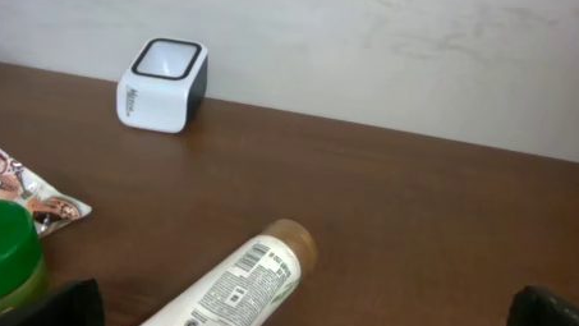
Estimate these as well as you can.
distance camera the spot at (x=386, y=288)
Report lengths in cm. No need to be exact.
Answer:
It's roughly 34 cm from the lens.
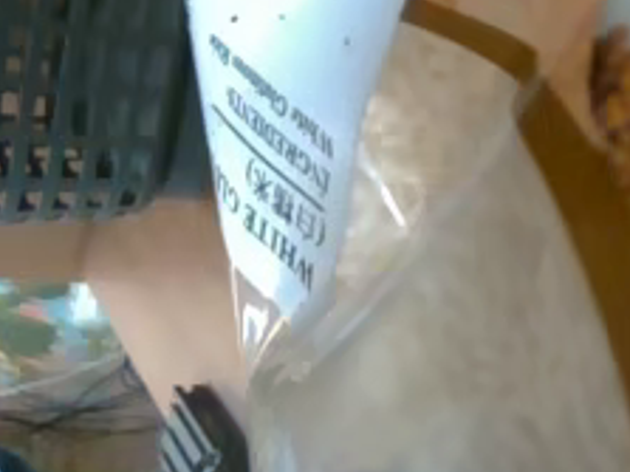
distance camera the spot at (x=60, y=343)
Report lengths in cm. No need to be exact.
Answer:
It's roughly 290 cm from the lens.
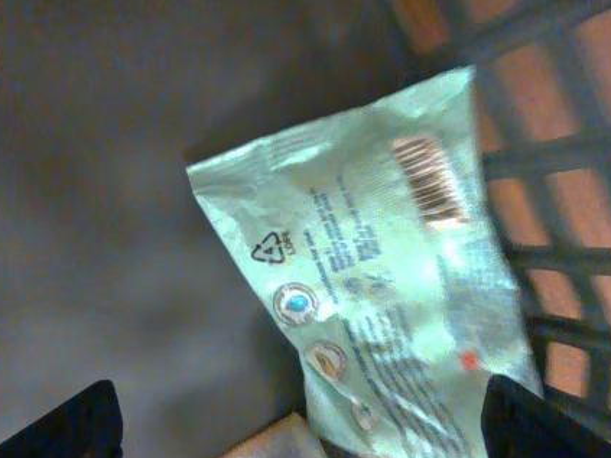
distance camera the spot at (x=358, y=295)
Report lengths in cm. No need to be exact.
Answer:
It's roughly 13 cm from the lens.
